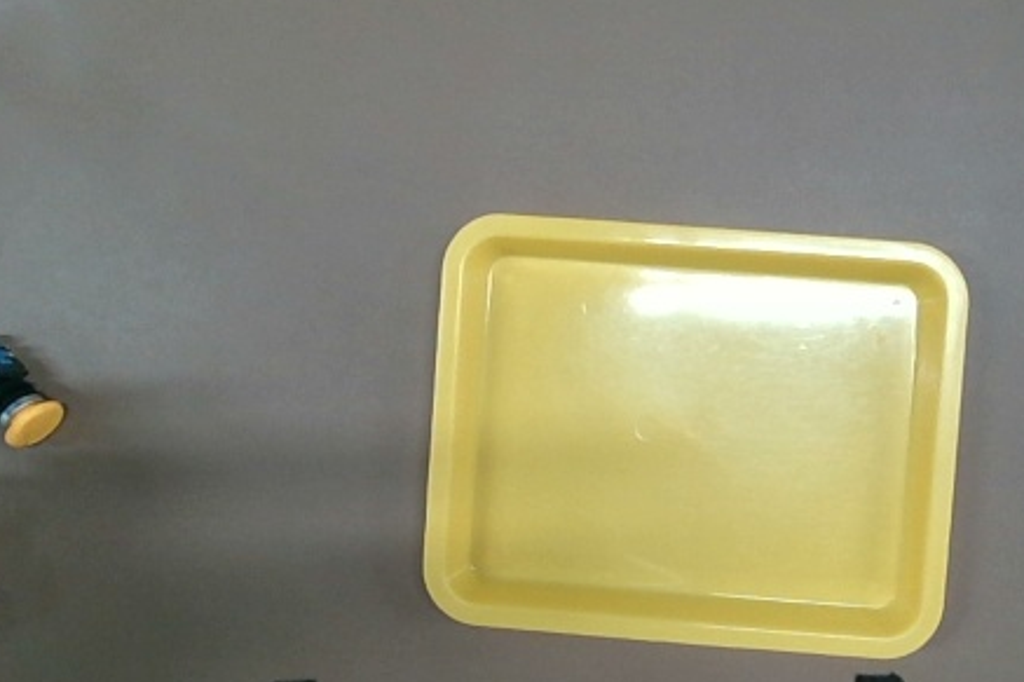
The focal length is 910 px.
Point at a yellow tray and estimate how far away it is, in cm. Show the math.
Location: (697, 427)
Opposite edges: (434, 416), (956, 455)
Span in pixels = √((956 - 434)² + (455 - 416)²) = 523 px
Actual span ≈ 33.1 cm
Depth = focal length × actual span / span in pixels = 910 × 33.1 / 523 = 57.6 cm
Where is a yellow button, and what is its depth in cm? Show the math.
Location: (36, 423)
Opposite edges: (11, 447), (55, 402)
Span in pixels = √((55 - 11)² + (447 - 402)²) = 63 px
Actual span ≈ 3.9 cm
Depth = focal length × actual span / span in pixels = 910 × 3.9 / 63 = 56.3 cm
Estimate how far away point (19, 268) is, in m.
0.615
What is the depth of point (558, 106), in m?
0.598
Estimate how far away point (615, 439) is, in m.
0.601
